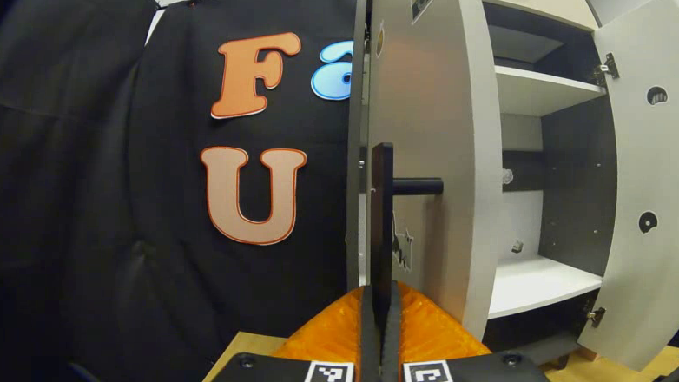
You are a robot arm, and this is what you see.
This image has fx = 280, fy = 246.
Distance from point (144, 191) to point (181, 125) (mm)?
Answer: 244 mm
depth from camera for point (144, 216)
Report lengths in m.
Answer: 0.671 m
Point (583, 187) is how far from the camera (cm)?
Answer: 32.7 cm
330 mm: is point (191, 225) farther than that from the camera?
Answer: Yes
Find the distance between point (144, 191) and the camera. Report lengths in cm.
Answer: 66.3 cm
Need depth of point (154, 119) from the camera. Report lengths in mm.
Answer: 640 mm
